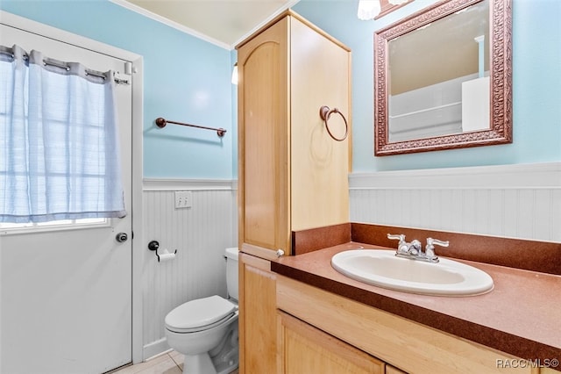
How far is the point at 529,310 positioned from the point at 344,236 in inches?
31.2

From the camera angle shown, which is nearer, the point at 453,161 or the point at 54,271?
the point at 453,161

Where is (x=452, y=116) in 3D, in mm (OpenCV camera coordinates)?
(720, -295, 1094)

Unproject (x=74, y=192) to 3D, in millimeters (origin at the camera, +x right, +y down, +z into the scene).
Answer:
(-1152, 32, 1467)

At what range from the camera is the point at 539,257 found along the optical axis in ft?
2.94

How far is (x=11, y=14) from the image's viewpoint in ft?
4.34

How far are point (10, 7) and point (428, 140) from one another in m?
2.17

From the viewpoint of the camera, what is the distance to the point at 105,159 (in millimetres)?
1579

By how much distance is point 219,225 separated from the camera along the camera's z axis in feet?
7.16

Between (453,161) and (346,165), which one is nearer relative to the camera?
(453,161)

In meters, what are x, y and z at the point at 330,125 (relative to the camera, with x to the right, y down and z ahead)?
(0.25, -0.31, 1.32)

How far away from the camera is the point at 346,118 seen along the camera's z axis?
4.62 feet

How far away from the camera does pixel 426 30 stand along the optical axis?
1170 mm

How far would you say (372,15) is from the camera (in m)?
1.17

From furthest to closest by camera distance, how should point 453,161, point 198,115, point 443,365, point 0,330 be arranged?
point 198,115 → point 0,330 → point 453,161 → point 443,365

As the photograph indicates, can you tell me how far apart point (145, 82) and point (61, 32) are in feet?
1.55

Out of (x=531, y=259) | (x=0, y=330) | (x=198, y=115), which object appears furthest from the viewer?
(x=198, y=115)

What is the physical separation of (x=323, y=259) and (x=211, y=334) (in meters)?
0.90

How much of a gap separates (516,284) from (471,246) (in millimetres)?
256

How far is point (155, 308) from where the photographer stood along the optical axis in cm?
182

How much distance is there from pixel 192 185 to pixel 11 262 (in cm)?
104

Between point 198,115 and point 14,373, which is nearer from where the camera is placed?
point 14,373

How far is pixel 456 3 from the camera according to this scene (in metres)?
1.08
